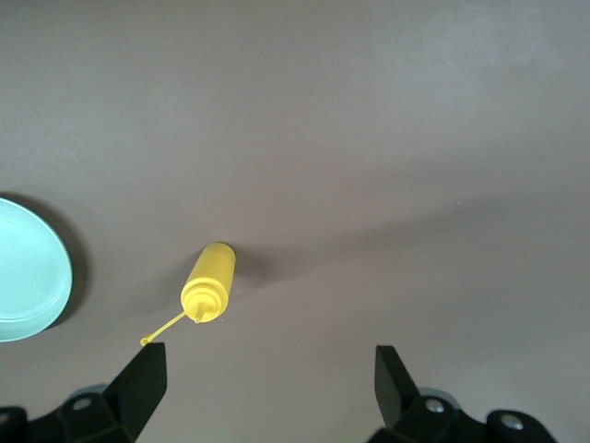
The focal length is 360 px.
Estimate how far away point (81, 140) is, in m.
0.45
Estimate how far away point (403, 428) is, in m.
0.09
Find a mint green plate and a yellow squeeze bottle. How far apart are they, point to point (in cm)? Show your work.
Mint green plate: at (35, 267), depth: about 47.2 cm
Yellow squeeze bottle: at (207, 286), depth: about 35.9 cm
Offset in the image plane: about 26.0 cm
Depth offset = 47.2 - 35.9 = 11.3 cm
Distance = sqrt(offset in the image plane^2 + depth offset^2) = sqrt(26.0^2 + 11.3^2) = 28.3 cm
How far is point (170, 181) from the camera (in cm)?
46.7
